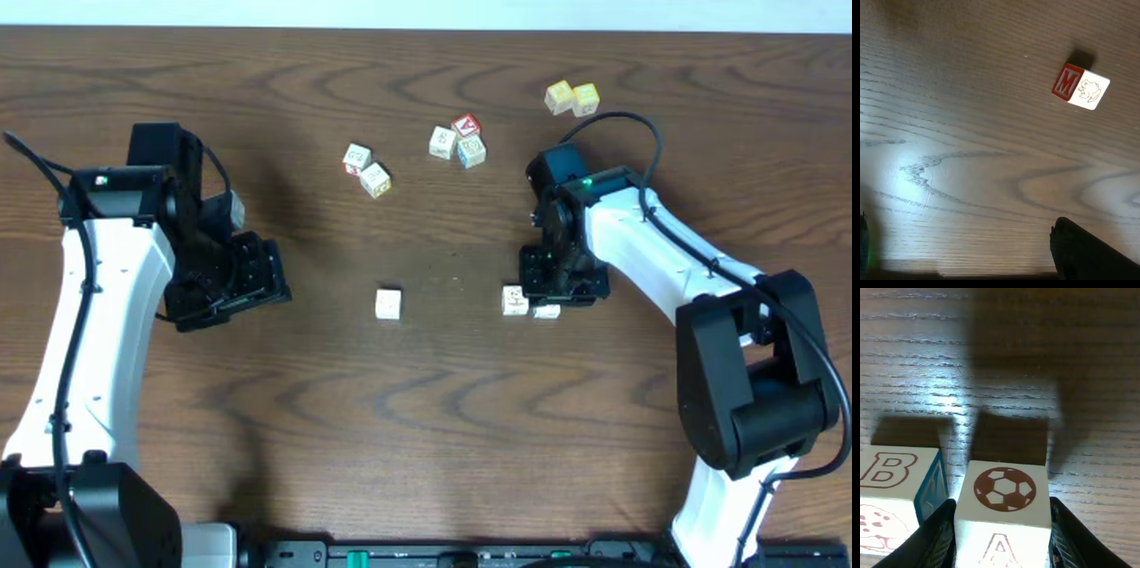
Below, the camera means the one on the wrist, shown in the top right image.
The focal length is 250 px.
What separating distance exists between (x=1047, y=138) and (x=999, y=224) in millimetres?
124

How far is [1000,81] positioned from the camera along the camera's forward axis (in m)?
0.230

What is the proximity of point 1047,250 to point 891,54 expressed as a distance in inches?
13.13

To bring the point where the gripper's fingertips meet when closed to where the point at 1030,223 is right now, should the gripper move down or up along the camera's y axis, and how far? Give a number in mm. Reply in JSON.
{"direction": "down", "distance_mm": 75}

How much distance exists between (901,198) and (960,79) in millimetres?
137

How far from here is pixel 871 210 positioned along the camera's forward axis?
9.59 inches

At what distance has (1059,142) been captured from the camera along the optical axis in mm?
289

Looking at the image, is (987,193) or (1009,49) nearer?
(1009,49)

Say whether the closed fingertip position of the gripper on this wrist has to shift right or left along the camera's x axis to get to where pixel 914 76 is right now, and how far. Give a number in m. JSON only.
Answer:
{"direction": "left", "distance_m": 0.055}

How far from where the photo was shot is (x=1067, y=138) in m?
0.290

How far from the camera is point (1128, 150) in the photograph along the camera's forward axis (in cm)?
33.4

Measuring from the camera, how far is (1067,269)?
0.088 meters

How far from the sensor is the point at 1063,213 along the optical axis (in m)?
0.350

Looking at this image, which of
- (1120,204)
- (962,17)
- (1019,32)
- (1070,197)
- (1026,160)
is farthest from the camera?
(1120,204)

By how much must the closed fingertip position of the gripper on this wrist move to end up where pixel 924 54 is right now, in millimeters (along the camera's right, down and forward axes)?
(-44, -103, 101)

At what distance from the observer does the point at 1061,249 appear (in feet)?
0.301

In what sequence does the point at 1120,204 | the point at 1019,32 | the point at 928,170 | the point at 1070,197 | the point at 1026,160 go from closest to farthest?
1. the point at 1019,32
2. the point at 928,170
3. the point at 1026,160
4. the point at 1070,197
5. the point at 1120,204

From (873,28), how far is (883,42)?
1.2 centimetres

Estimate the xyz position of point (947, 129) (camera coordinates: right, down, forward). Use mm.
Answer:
(-50, -10, 233)

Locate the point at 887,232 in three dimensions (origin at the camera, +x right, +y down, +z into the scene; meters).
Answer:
(-0.124, 0.103, 0.264)

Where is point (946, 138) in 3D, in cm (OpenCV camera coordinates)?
(-5.1, -0.2, 23.7)

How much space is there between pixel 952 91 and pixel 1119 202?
292 mm

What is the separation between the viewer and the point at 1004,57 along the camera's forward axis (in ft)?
0.726

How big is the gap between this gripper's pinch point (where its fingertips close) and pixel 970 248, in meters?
0.252

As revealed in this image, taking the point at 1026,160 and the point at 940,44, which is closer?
the point at 940,44

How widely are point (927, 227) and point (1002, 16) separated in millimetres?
230

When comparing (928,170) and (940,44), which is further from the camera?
(928,170)
